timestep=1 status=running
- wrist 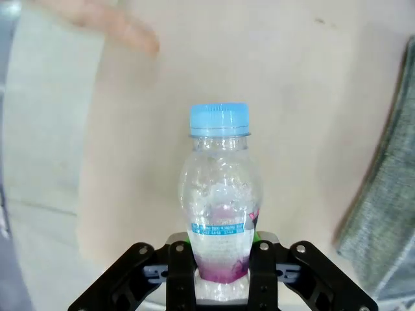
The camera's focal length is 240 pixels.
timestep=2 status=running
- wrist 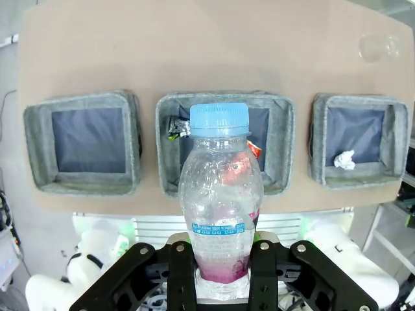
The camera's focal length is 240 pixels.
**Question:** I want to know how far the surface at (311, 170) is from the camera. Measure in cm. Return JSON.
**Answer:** {"answer_cm": 55.8}

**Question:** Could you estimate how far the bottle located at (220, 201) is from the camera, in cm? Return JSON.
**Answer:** {"answer_cm": 9.9}

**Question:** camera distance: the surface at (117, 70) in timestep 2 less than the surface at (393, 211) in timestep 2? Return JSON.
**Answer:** {"answer": true}

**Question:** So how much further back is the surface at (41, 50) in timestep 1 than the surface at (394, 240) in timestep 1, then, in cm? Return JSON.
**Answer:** {"answer_cm": 2.5}

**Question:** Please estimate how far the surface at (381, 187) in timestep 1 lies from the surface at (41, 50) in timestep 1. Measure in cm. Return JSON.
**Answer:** {"answer_cm": 36.0}

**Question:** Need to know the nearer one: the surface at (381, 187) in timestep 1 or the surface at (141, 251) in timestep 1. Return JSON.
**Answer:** {"answer": "surface at (141, 251) in timestep 1"}

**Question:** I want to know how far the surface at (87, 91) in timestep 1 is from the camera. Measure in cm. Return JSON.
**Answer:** {"answer_cm": 18.6}

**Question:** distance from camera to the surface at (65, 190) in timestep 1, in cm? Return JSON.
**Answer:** {"answer_cm": 21.8}

